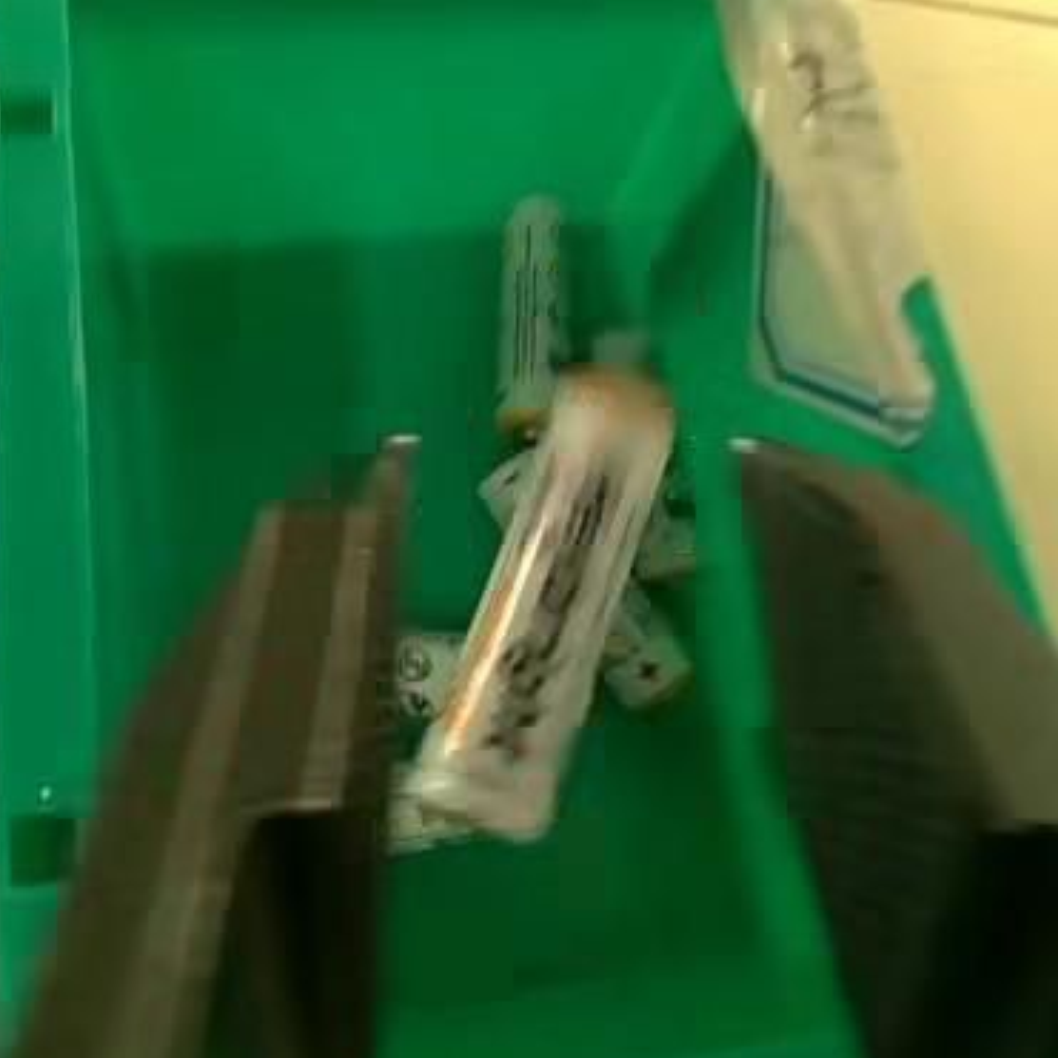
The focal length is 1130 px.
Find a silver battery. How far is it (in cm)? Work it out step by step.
Position in the image: (500, 737)
Endpoints: (473, 822), (619, 374)
Span in the image = sqrt((619 - 473)^2 + (822 - 374)^2) = 471 px
Actual span: about 8.0 cm
Depth = focal length * actual span / span in the image = 1130 * 8.0 / 471 = 19.2 cm
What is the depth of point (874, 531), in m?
0.073
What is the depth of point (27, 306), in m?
0.145
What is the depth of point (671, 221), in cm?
22.3
